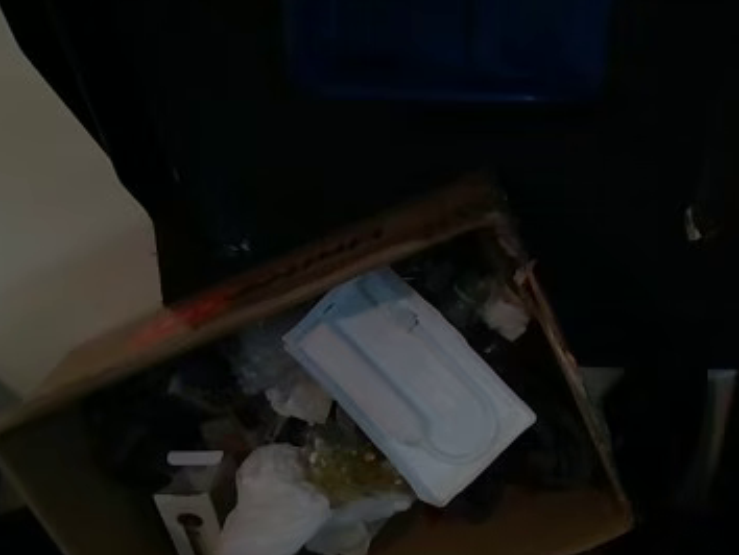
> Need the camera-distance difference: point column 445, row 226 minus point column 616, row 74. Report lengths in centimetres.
about -9.2cm
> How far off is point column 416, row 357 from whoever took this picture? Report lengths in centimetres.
about 58.7cm
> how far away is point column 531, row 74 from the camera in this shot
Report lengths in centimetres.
about 63.0cm
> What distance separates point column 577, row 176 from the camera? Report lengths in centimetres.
about 66.4cm
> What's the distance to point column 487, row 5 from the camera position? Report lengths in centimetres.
about 61.8cm
